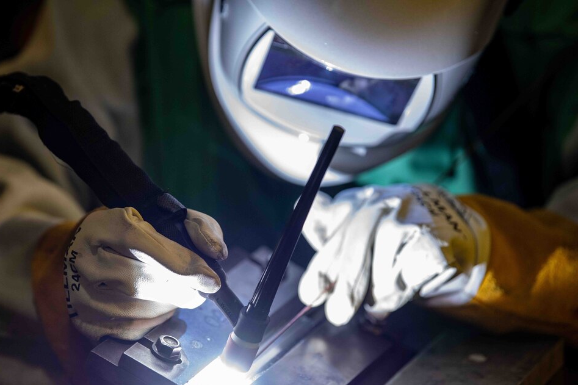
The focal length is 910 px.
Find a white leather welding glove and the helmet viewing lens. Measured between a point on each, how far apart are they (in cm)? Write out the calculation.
White leather welding glove: pixel (392, 249), depth ≈ 62.5 cm
Helmet viewing lens: pixel (331, 85), depth ≈ 65.8 cm
Offset in the image plane ≈ 12.4 cm
Depth offset = 65.8 − 62.5 = 3.3 cm
Straight-line distance = √(offset in the image plane² + depth offset²) = √(12.4² + 3.3²) = 12.8 cm
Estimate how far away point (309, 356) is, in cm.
62.0
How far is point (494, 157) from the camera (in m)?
0.792
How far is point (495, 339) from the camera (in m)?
0.670
